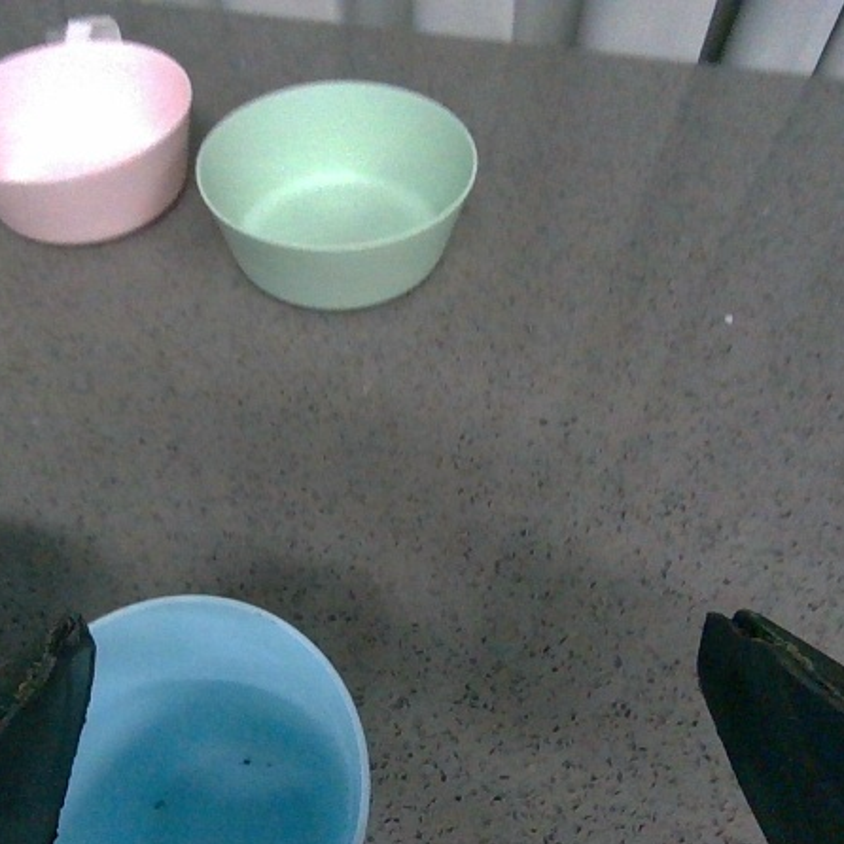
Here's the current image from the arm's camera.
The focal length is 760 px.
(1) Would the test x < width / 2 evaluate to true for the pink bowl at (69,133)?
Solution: Yes
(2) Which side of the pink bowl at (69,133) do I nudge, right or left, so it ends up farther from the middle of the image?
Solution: Right
